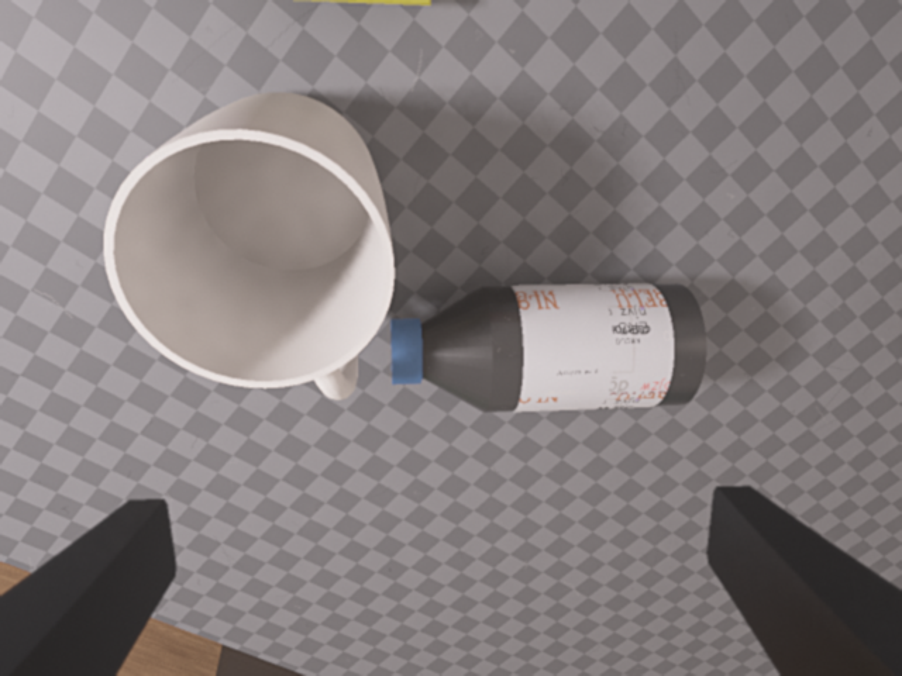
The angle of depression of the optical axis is 59°.
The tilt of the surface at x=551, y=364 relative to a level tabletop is 17°.
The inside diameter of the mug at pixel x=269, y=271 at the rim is 8.1 cm.
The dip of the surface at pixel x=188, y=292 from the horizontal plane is 88°.
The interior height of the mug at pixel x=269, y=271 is 8.3 cm.
